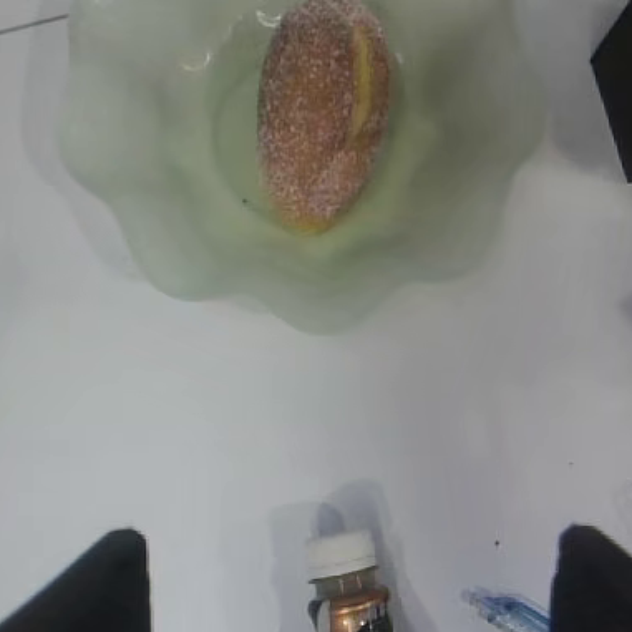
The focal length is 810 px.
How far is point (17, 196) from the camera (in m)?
0.414
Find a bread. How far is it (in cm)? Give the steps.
Location: (325, 73)
Opposite edges: (259, 116), (387, 116)
Apparent size = 387 − 259 = 128 px
True size ≈ 5.8 cm
Distance from the camera = focal length × true size / apparent size = 810 × 5.8 / 128 = 36.7 cm
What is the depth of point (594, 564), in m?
0.104
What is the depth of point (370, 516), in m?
0.402
